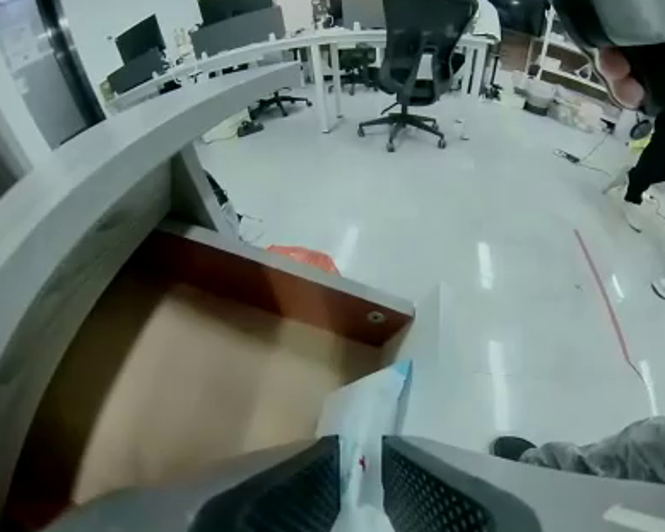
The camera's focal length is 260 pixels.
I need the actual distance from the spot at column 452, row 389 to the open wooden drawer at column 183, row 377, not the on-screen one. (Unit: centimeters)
73.7

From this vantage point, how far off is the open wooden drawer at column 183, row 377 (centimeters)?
15.1

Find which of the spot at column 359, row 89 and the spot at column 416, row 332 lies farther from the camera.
spot at column 359, row 89

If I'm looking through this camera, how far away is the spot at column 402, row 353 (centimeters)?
15.7

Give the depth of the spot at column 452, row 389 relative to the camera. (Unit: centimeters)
65.5

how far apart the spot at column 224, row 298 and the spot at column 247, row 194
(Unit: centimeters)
149.3

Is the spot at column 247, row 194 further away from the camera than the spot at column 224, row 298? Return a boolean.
true

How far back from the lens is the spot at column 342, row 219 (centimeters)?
124.7

